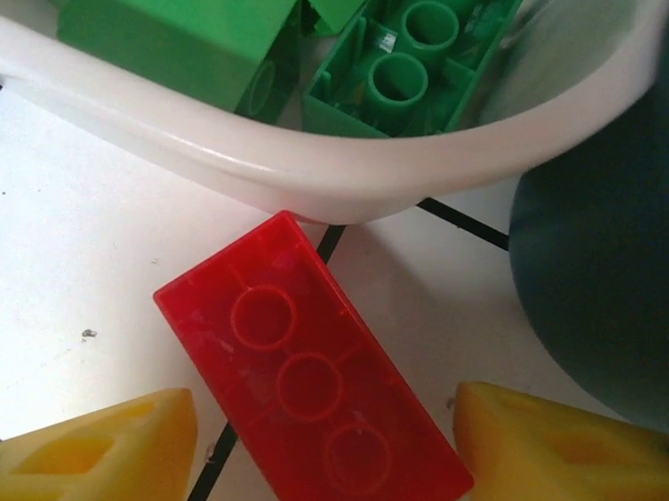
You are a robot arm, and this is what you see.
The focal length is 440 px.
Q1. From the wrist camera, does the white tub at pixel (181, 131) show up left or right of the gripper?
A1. Left, I think.

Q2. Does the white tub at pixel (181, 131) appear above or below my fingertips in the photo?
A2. In the photo, the white tub at pixel (181, 131) is above the fingertips.

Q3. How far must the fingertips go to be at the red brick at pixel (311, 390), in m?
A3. Around 0.014 m to the red brick at pixel (311, 390).

